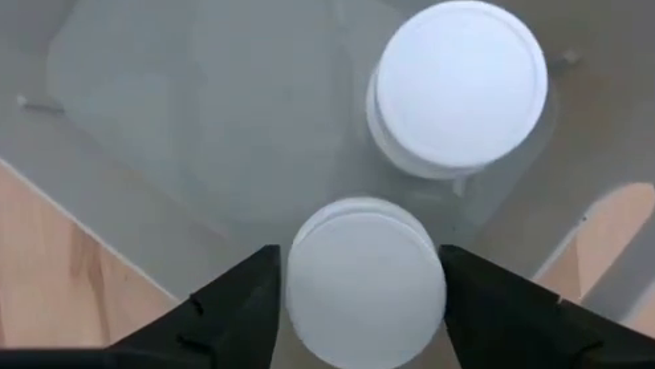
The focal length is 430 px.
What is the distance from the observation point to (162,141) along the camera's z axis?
0.560 ft

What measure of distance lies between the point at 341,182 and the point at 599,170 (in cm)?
8.5

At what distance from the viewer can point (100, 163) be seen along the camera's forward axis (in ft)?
0.531

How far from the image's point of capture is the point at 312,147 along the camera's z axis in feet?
0.550

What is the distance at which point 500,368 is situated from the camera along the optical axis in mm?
77

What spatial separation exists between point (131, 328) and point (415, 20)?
6.26 inches

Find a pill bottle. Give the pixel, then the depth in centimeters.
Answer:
(366,284), 9.4 centimeters

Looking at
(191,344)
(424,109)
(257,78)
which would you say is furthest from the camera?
(257,78)

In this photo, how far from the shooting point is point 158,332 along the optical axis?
62 mm

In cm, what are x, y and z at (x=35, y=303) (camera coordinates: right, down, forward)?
(-12.3, 5.0, 17.5)

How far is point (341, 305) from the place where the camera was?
9.5cm

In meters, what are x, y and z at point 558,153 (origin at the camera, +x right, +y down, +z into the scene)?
(0.080, -0.011, 0.151)

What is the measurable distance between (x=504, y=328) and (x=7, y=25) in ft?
0.595

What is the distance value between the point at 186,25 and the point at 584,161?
152mm

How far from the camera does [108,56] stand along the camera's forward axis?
171mm

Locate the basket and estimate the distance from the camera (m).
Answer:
[195,93], 0.170 m

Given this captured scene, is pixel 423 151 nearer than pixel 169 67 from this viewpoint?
Yes

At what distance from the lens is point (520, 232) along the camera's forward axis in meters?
0.151

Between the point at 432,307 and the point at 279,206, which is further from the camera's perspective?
the point at 279,206
